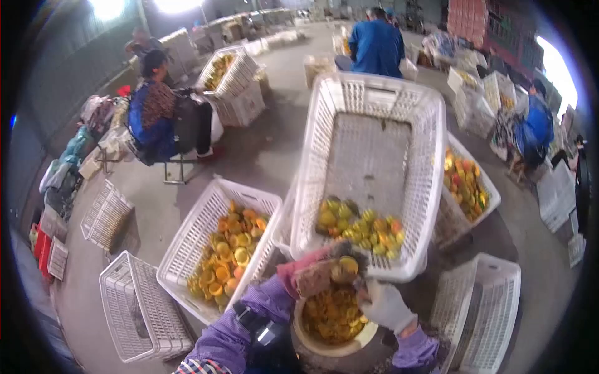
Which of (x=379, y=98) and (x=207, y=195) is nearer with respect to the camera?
(x=379, y=98)

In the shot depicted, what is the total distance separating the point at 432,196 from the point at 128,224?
6.014 ft

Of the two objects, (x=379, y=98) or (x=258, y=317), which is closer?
(x=258, y=317)

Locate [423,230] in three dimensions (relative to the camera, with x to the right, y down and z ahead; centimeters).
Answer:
(32.4, 10.6, 41.1)

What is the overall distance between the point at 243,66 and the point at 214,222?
1247 millimetres

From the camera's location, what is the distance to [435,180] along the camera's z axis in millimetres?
392

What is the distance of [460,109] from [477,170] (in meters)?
1.08

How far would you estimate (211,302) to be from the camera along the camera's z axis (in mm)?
633

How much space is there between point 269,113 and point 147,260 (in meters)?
1.45

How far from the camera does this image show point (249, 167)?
1.21 meters

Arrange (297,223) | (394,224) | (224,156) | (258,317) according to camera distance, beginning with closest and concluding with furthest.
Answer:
(258,317)
(297,223)
(394,224)
(224,156)

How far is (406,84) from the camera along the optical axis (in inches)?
14.99

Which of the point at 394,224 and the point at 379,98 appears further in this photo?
the point at 394,224

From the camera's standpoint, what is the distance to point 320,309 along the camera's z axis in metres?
0.58

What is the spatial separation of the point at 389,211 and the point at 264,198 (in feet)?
1.59

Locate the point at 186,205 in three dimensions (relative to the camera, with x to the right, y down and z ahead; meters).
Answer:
(-0.693, 0.095, 1.036)

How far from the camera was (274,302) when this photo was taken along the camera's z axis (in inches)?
11.66

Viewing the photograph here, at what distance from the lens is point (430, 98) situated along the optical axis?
1.254 ft

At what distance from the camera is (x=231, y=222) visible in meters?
0.82

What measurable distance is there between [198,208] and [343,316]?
0.69 m

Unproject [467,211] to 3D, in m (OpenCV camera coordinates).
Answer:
(0.738, 0.096, 0.593)

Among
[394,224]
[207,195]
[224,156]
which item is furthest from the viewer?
[224,156]

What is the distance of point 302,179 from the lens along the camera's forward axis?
1.572ft
